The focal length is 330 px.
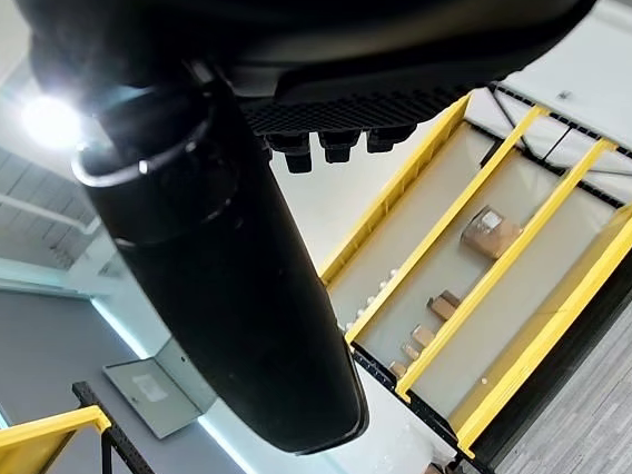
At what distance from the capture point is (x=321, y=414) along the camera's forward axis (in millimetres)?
71

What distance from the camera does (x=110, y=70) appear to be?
4.5 cm

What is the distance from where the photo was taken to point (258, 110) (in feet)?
0.210

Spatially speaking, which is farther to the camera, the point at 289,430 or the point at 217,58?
the point at 289,430

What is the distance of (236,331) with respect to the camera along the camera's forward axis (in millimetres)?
60

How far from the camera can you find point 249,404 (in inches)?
2.67

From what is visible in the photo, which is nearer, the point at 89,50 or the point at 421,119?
the point at 89,50

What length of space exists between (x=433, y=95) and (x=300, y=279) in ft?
0.134

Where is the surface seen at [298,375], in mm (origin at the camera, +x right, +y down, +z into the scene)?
(-3, 28, 66)

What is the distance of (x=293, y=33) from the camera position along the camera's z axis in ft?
0.154

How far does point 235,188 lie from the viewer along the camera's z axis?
53 millimetres

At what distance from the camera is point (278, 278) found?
60 millimetres

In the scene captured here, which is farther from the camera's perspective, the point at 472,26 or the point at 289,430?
the point at 289,430

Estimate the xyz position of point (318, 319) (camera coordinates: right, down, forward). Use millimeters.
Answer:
(1, 17, 66)

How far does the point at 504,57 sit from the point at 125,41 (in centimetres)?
5.3

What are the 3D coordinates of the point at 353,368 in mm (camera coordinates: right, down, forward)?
(9, 31, 77)

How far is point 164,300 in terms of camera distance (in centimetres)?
5.8
